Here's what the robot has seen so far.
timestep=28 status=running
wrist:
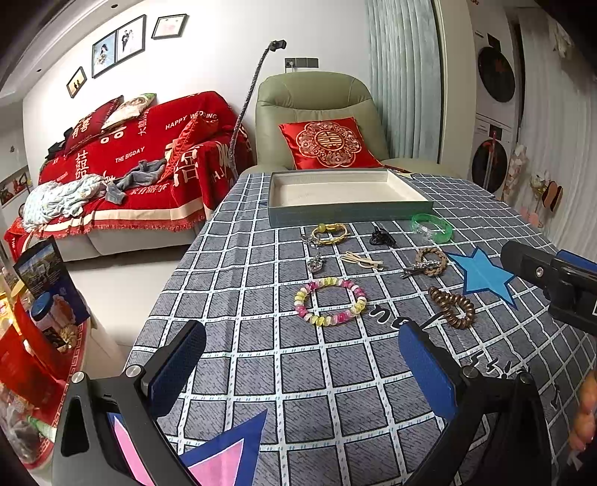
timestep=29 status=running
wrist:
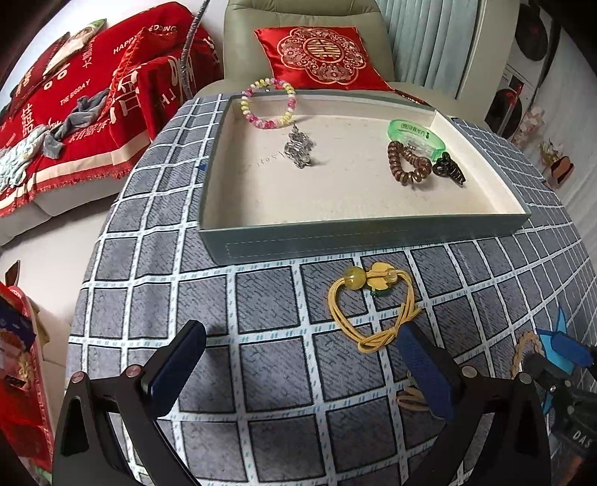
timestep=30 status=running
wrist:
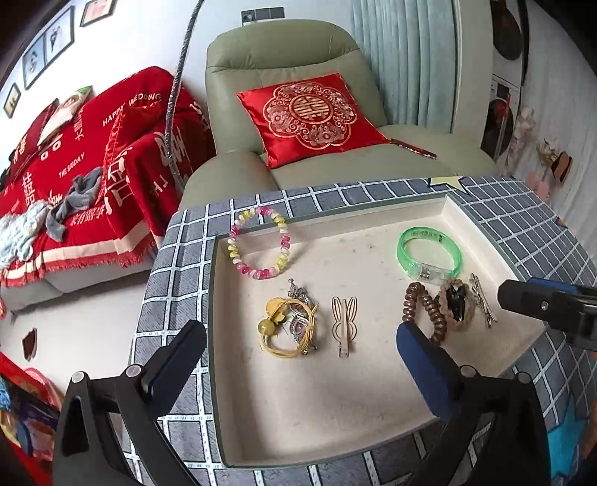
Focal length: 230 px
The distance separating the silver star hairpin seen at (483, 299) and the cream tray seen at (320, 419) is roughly 7.5 inches.
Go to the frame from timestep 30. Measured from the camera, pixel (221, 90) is 28.0 inches away.
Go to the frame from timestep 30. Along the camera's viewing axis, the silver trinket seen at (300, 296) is 7.9 inches out.
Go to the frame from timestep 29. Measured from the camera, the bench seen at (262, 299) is 5.0 inches away.
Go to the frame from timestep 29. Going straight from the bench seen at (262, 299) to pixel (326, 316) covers 1.5 inches.
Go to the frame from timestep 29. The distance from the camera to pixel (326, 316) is 4.9 inches.
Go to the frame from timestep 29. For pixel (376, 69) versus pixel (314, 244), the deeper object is pixel (376, 69).
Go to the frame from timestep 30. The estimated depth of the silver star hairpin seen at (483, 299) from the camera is 7.0 inches.
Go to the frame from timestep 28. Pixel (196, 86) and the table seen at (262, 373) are 79.2 inches apart.
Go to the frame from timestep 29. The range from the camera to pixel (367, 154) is 8.0 inches.
